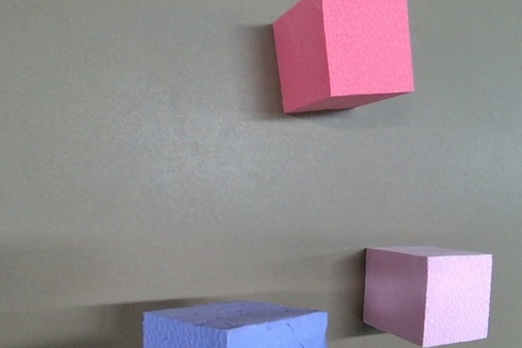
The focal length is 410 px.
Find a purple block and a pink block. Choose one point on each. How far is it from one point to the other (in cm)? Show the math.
Purple block: at (226, 332), depth ≈ 15.3 cm
Pink block: at (342, 42), depth ≈ 22.6 cm
Difference in the image plane ≈ 15.4 cm
Depth difference = 22.6 − 15.3 = 7.3 cm
Distance = √(difference in the image plane² + depth difference²) = √(15.4² + 7.3²) = 17.0 cm
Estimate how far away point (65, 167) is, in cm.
23.1
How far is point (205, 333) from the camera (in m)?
0.160
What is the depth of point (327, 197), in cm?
29.7
